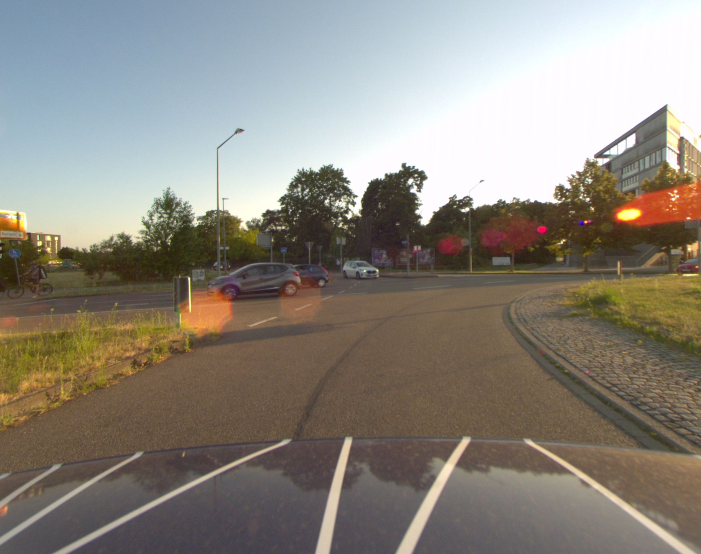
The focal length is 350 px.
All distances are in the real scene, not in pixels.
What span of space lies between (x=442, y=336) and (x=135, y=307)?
41.2ft

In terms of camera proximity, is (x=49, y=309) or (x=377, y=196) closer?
(x=49, y=309)

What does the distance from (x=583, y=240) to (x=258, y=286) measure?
3939 cm

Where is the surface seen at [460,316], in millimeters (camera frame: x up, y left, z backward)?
(-1087, -3010, -9682)

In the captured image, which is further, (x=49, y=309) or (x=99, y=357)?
(x=49, y=309)

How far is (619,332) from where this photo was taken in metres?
6.74

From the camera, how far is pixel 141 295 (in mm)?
19424

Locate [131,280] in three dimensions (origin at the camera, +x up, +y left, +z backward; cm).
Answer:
(-25, 1758, -2789)

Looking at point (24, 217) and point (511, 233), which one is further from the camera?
point (511, 233)

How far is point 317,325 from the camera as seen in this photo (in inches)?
356

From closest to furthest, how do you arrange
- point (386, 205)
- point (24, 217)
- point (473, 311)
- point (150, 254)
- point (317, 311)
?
point (473, 311) → point (317, 311) → point (24, 217) → point (150, 254) → point (386, 205)

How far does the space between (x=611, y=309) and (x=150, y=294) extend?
68.5 feet

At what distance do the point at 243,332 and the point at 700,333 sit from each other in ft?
29.2

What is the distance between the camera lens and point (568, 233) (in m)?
40.7

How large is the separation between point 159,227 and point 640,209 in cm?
5081

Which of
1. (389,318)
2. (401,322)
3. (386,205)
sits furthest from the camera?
(386,205)

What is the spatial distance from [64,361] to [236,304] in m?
8.97

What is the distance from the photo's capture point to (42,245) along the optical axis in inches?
1013

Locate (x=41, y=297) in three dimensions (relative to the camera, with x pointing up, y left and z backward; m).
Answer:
(-1.05, 16.10, -18.14)

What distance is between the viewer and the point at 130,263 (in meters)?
26.4

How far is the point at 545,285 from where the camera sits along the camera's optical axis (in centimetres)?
1918

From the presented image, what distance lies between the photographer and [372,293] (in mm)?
16876

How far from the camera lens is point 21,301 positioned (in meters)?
18.1
